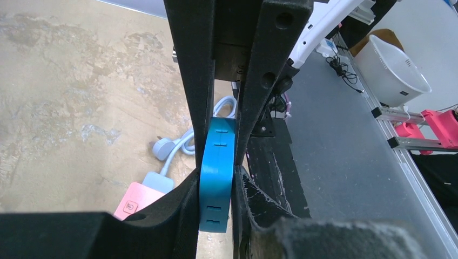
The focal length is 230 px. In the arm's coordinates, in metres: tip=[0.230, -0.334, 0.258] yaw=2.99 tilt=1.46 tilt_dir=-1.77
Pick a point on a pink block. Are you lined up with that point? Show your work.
Pink block: at (140, 196)
Going straight down, the gripper lands at: (220, 169)
Offset right in the image ≈ -0.044 m
Offset up in the image ≈ 0.028 m, after correcting for the viewing angle (in raw pixels, the point is below the landing spot)
Image right, in the arm's axes = (cos(yaw), sin(yaw)) = (cos(2.99), sin(2.99)) = (-0.989, 0.151)
Image up, in the arm's axes = (-sin(yaw), cos(yaw)) = (-0.151, -0.989)
Move = offset right × image right + offset up × image up = -0.044 × (-0.989, 0.151) + 0.028 × (-0.151, -0.989) = (0.039, -0.034) m
Target = tip + move = (0.230, -0.334) + (0.039, -0.034) = (0.269, -0.368) m
Length of the move = √(0.039² + (-0.034)²) = 0.052 m
Lined up (within 0.02 m)? 0.052 ≥ 0.02, so no
